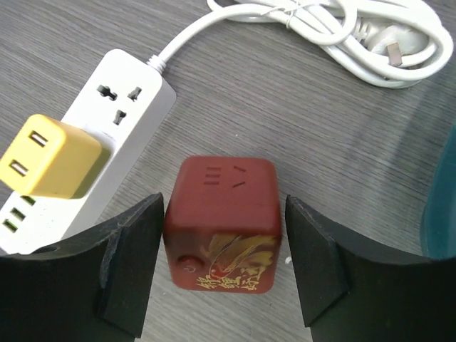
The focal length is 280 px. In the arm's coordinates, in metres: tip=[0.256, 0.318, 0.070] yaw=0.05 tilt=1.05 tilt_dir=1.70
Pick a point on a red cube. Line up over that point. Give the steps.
Red cube: at (222, 231)
Where the gripper would land: (223, 204)
Gap right in the image: about 0.003 m
Gap up in the image: about -0.013 m
Image right, in the arm's axes = (cos(yaw), sin(yaw)) = (cos(0.05), sin(0.05)) = (0.999, 0.050)
Image up, in the arm's axes = (-sin(yaw), cos(yaw)) = (-0.050, 0.999)
Move = gap right * image right + gap up * image up = 0.003 * (0.999, 0.050) + (-0.013) * (-0.050, 0.999) = (0.004, -0.013) m
Target = tip + move = (0.256, 0.318) + (0.004, -0.013) = (0.260, 0.305) m
Distance to move = sqrt(0.004^2 + (-0.013)^2) = 0.014 m
Already lined up (within 0.02 m)? 0.014 < 0.02, so yes
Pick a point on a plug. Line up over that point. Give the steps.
Plug: at (51, 154)
Where the gripper would land: (223, 204)
Gap right in the image: about -0.086 m
Gap up in the image: about 0.024 m
Image right, in the arm's axes = (cos(yaw), sin(yaw)) = (cos(0.05), sin(0.05)) = (0.999, 0.050)
Image up, in the arm's axes = (-sin(yaw), cos(yaw)) = (-0.050, 0.999)
Move = gap right * image right + gap up * image up = -0.086 * (0.999, 0.050) + 0.024 * (-0.050, 0.999) = (-0.087, 0.020) m
Target = tip + move = (0.256, 0.318) + (-0.087, 0.020) = (0.169, 0.338) m
Distance to move = sqrt((-0.087)^2 + 0.020^2) = 0.089 m
Already lined up (within 0.02 m)? 0.089 >= 0.02, so no
